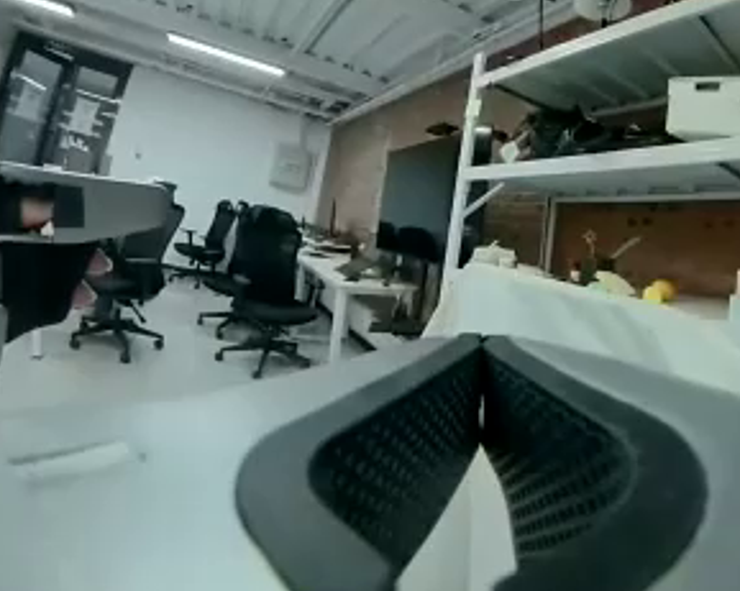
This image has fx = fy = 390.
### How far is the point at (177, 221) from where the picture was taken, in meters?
2.719 meters

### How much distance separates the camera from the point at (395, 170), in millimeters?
2513 millimeters

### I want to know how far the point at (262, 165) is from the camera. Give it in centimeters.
513.3 centimeters

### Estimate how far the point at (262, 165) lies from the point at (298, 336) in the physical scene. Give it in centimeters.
267.0 centimeters

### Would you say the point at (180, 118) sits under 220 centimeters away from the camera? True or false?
False

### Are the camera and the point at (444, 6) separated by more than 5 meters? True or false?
False

